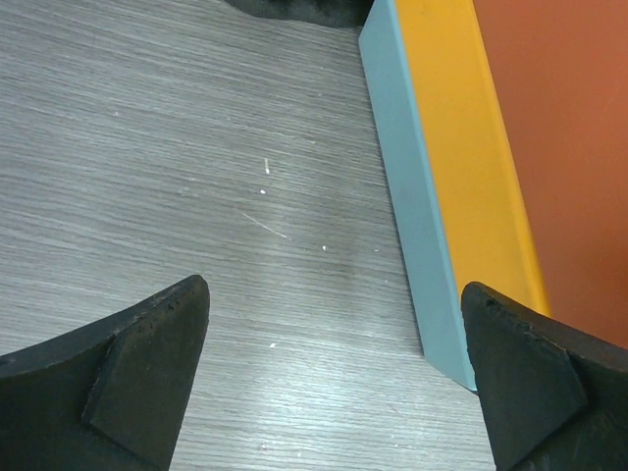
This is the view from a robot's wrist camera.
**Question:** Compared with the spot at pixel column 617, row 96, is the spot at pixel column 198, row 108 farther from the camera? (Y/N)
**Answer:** Y

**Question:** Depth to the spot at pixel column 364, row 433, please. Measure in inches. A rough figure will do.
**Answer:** ~11 inches

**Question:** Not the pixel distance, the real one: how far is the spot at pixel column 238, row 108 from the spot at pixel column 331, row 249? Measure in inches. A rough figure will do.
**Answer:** ~4 inches

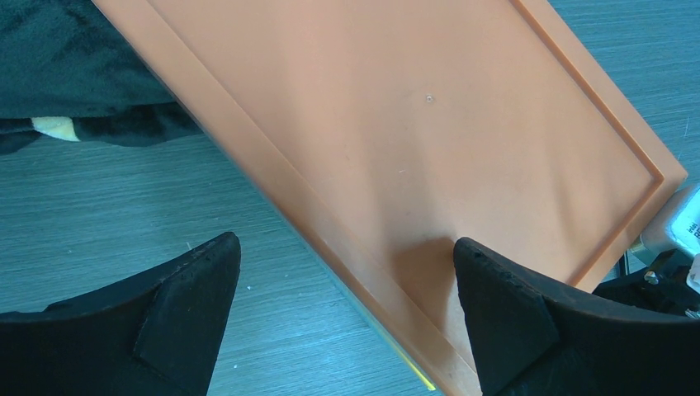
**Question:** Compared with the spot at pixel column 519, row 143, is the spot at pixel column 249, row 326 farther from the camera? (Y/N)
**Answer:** Y

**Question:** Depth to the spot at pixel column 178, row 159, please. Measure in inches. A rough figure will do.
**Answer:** ~13 inches

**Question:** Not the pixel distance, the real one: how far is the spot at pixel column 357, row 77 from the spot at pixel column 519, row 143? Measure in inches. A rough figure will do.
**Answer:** ~3 inches

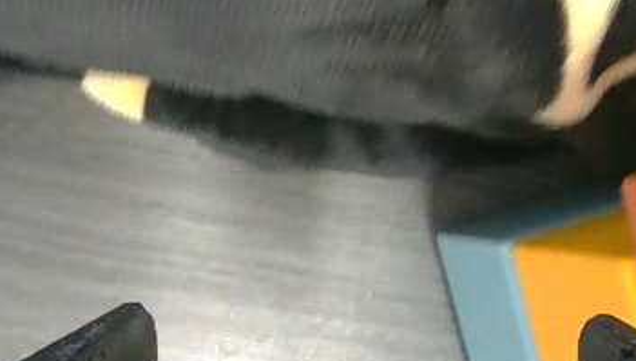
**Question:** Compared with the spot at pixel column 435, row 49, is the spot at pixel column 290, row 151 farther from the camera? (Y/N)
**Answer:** Y

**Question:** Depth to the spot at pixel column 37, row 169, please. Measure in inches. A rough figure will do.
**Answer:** ~12 inches

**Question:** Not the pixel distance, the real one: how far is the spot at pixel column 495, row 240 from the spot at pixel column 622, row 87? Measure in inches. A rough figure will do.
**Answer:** ~3 inches

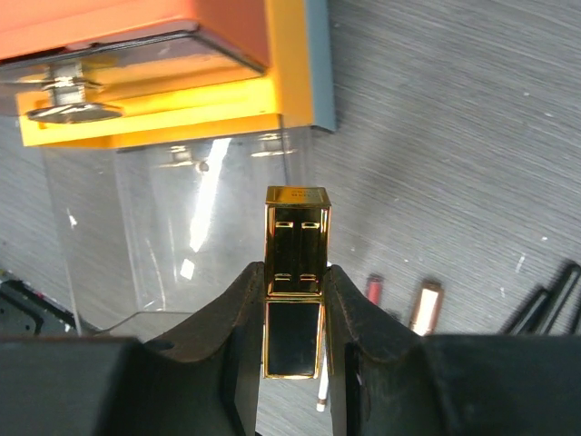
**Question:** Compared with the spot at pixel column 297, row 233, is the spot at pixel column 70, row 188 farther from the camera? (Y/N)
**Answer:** Y

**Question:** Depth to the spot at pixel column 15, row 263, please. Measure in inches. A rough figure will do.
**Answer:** ~18 inches

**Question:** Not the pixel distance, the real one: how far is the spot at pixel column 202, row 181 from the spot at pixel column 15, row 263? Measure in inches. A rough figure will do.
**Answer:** ~11 inches

